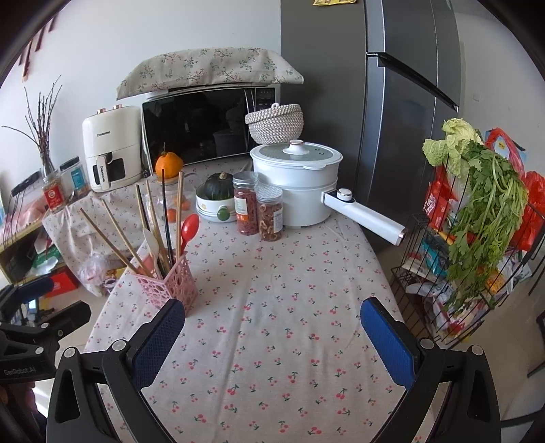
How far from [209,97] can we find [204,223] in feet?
1.293

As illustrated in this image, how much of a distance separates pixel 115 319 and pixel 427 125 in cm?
115.4

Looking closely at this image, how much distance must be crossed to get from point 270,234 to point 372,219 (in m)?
0.228

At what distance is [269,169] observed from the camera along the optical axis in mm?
446

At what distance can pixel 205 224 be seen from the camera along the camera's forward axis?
54.6 cm

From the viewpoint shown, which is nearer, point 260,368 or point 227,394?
point 227,394

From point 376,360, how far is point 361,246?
28.1 centimetres

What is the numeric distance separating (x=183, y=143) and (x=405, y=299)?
0.806 meters

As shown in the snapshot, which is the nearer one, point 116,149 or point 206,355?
point 206,355

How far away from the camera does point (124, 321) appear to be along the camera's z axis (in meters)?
0.302

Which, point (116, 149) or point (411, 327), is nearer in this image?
point (411, 327)

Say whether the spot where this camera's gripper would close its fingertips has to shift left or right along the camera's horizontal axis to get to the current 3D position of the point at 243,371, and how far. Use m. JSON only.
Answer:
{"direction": "left", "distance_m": 0.046}

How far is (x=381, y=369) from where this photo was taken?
242 mm

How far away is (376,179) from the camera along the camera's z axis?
598 millimetres

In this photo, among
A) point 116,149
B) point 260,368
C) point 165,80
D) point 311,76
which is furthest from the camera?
point 311,76

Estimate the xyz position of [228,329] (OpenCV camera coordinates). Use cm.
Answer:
(-7.5, 14.5, 31.5)

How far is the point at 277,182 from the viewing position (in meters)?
0.455

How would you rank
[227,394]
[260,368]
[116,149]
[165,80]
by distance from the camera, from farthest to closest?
[116,149] > [165,80] > [260,368] > [227,394]

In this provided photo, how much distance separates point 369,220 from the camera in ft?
1.301

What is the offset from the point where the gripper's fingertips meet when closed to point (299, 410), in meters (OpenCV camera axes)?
(0.032, 0.186, 0.078)

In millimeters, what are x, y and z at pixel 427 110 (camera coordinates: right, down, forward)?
(598, -506, 537)

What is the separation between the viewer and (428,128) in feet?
1.958

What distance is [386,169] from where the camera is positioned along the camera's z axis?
595 mm

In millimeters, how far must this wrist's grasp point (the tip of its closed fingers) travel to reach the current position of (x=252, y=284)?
275

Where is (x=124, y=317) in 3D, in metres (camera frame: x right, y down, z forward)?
(-0.288, 0.149, 0.308)

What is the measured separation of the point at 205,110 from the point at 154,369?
0.680 m

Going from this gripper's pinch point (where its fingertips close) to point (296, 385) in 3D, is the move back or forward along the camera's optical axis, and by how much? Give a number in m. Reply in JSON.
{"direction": "forward", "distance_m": 0.109}
